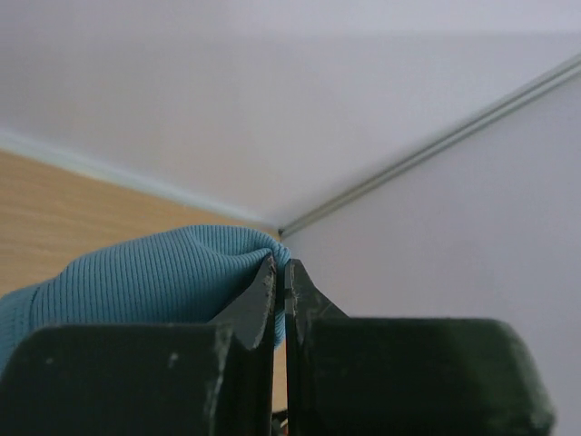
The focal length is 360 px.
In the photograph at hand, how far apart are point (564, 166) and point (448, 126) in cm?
24.7

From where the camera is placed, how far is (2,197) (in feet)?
1.772

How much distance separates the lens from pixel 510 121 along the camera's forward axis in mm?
780

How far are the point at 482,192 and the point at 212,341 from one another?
34.09 inches

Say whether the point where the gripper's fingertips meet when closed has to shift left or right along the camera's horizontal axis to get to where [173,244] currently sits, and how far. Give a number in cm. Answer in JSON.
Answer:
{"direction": "left", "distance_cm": 4.1}

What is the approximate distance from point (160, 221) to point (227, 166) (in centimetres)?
18.6

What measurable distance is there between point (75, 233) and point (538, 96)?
95.6 centimetres

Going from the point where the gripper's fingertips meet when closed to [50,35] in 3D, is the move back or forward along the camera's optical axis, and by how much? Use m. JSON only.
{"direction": "forward", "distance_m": 0.319}

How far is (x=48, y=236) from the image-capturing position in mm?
568

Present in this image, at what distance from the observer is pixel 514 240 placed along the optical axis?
2.358 ft

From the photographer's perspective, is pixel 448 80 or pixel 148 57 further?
pixel 448 80

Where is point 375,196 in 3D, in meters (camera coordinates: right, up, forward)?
(0.226, 0.063, 0.961)

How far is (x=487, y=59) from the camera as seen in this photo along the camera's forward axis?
26.39 inches

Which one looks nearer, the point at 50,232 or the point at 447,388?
the point at 447,388

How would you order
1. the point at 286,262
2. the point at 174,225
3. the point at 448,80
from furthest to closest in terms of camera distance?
the point at 174,225, the point at 448,80, the point at 286,262

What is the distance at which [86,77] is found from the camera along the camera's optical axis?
533 millimetres

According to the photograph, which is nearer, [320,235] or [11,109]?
[11,109]

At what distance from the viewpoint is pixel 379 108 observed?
0.730 meters

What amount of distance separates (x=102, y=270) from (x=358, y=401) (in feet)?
0.383

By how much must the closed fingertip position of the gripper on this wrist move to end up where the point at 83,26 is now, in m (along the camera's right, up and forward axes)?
(-0.273, 0.275, 0.318)

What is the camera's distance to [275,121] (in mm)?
700

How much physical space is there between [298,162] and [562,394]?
670mm

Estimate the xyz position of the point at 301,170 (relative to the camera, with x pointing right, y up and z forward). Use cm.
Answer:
(2.5, 12.1, 86.6)

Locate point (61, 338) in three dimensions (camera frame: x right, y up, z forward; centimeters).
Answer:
(-2.1, -1.1, 3.3)

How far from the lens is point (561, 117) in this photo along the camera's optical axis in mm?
720

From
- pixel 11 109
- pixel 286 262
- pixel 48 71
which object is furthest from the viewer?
pixel 11 109

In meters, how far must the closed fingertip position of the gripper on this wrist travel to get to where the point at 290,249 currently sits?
0.962
